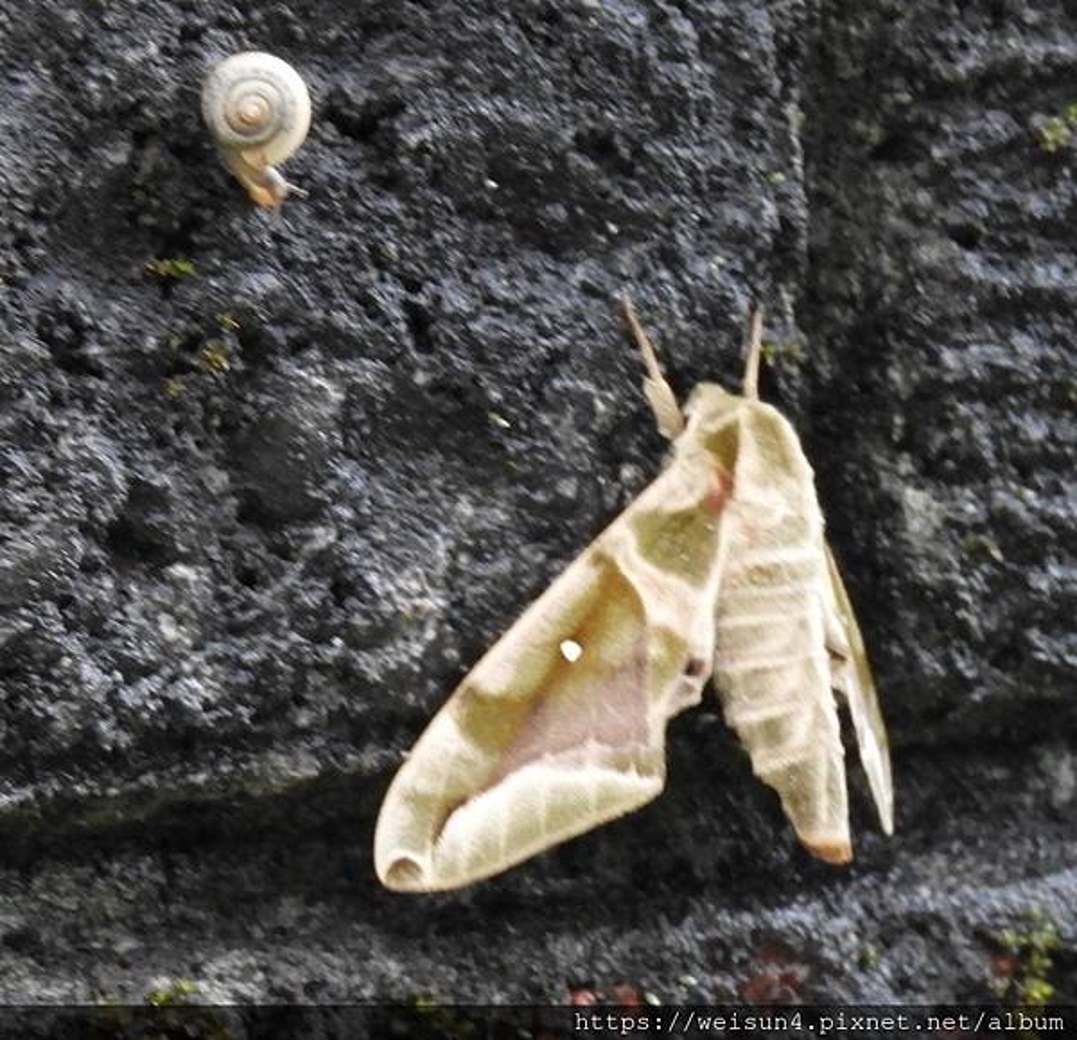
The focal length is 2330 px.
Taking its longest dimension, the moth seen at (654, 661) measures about 4.2 cm.
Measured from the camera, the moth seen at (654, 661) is 17.1 cm away.
